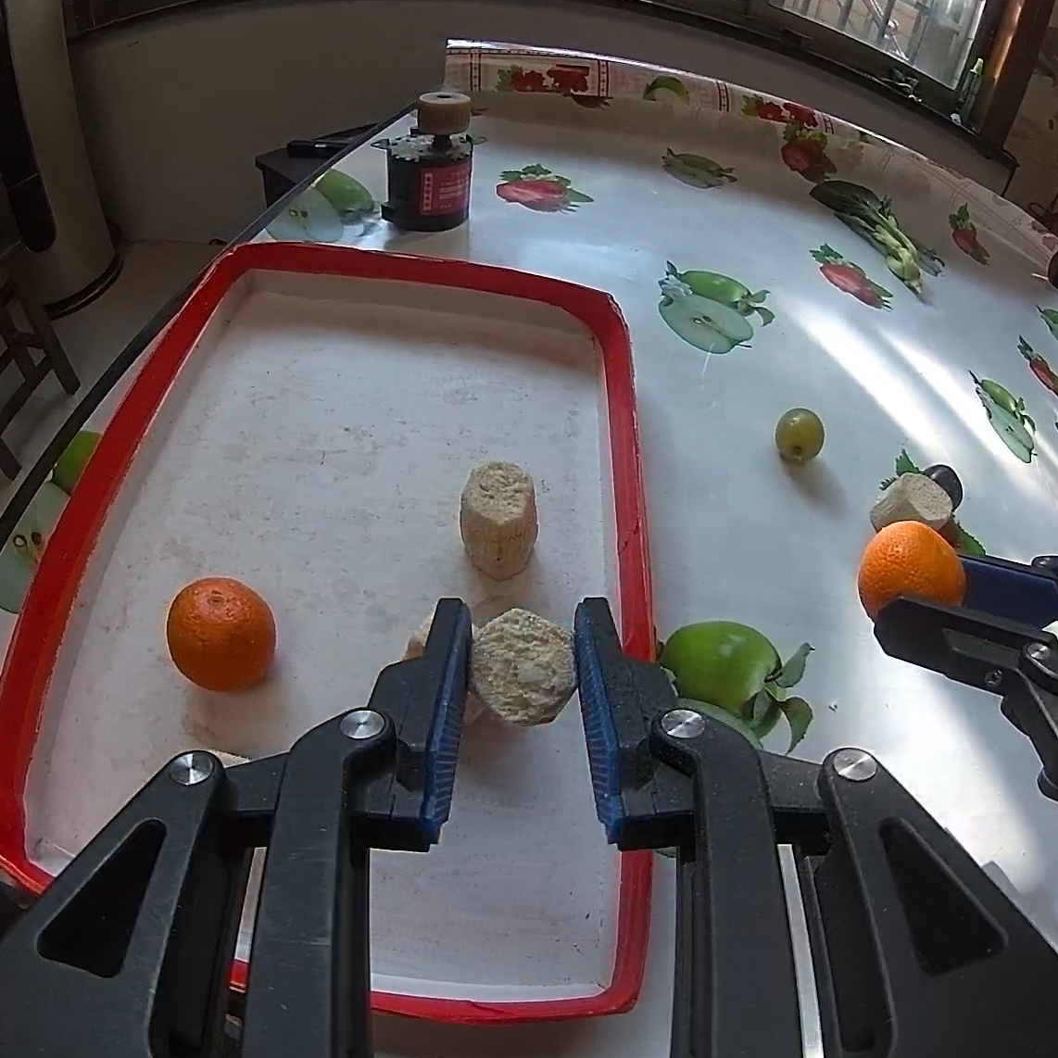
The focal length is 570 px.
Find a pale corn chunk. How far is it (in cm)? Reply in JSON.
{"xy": [523, 680], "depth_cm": 10.8}
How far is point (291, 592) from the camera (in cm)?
18.9
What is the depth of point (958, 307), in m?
0.423
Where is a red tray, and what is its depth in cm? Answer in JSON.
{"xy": [627, 458], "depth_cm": 22.5}
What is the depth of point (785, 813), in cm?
6.3
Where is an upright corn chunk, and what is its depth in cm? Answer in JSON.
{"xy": [496, 531], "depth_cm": 18.4}
